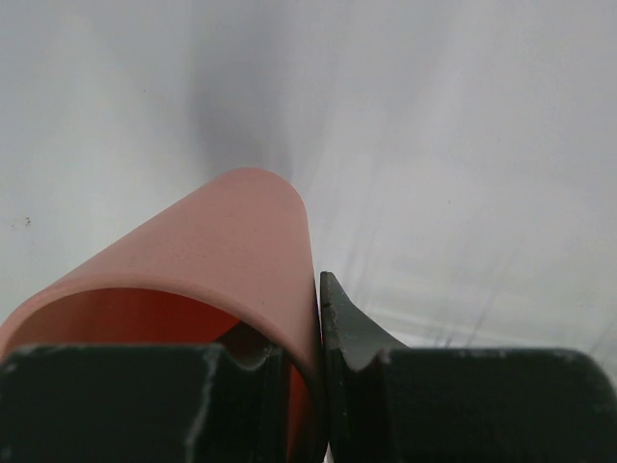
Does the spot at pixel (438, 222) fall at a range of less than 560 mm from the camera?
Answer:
yep
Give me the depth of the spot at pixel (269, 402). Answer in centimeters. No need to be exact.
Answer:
~6 cm
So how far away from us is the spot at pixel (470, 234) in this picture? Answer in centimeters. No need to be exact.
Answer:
~23 cm
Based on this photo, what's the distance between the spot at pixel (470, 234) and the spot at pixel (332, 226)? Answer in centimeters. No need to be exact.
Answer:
~9 cm
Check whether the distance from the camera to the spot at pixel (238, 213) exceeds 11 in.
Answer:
nope
